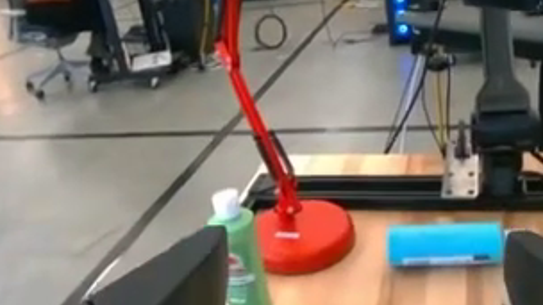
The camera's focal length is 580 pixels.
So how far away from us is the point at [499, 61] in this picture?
around 67.5 centimeters

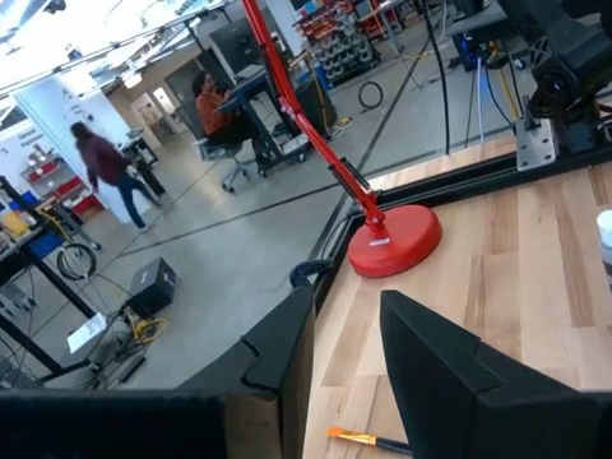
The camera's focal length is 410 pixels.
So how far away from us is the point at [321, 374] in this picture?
around 49.5 centimeters

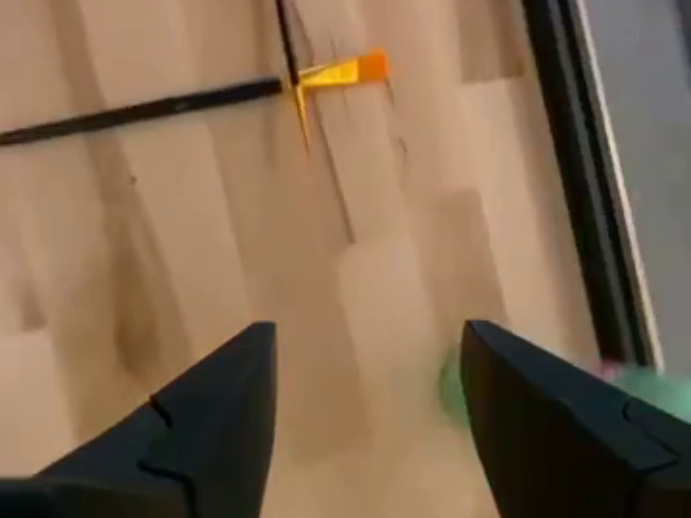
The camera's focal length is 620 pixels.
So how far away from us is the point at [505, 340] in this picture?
around 9.9 centimeters

